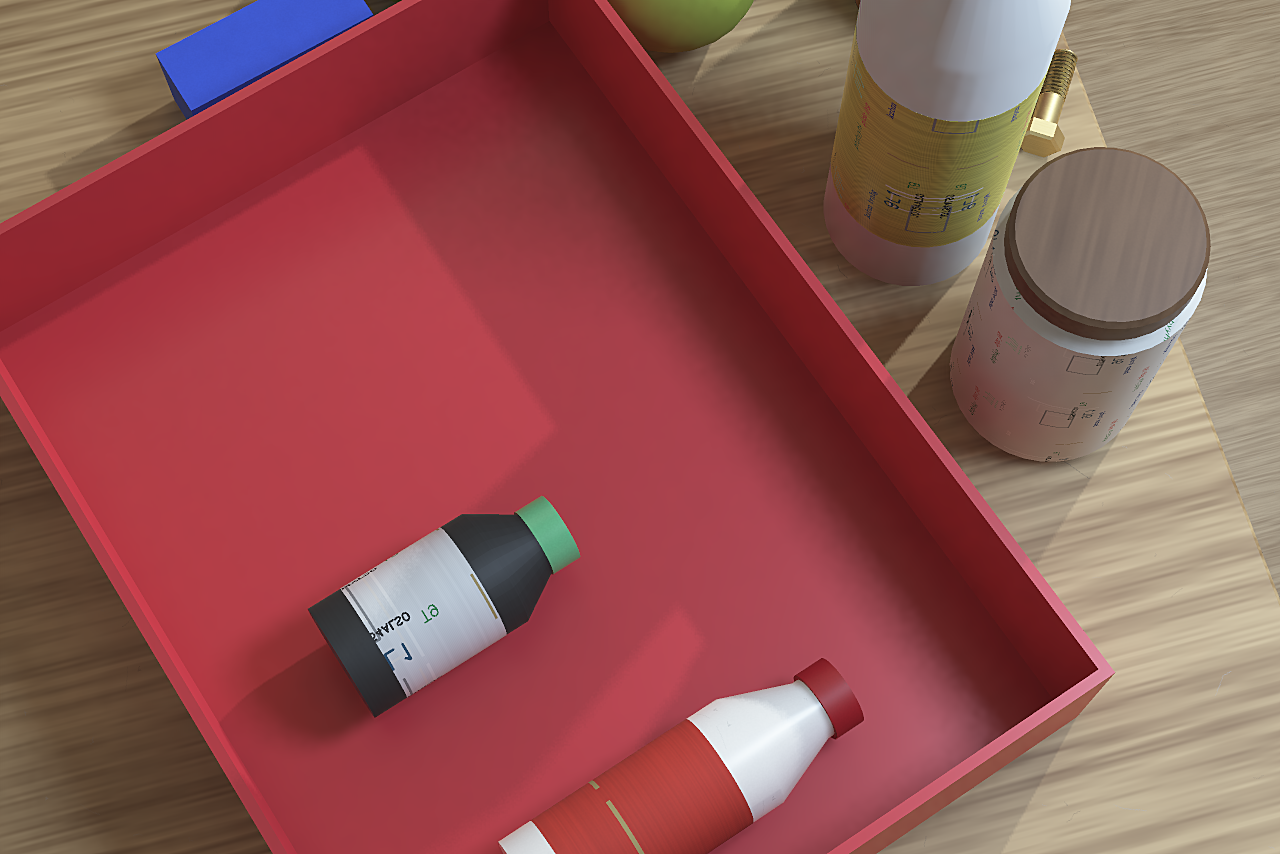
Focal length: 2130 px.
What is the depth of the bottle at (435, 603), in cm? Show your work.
True size ≈ 10.6 cm
Endpoints: (340, 664), (564, 523)
Size in the image = √((564 − 340)² + (664 − 523)²) = 265 px
Distance = focal length × true size ÷ size in the image = 2130 × 10.6 ÷ 265 = 85.2 cm
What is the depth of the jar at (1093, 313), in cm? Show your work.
True size ≈ 7.9 cm
Endpoints: (988, 250), (1165, 357)
Size in the image = √((1165 − 988)² + (357 − 250)²) = 207 px
Distance = focal length × true size ÷ size in the image = 2130 × 7.9 ÷ 207 = 81.3 cm
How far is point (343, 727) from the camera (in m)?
0.869
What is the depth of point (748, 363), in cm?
92.6
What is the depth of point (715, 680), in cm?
87.6
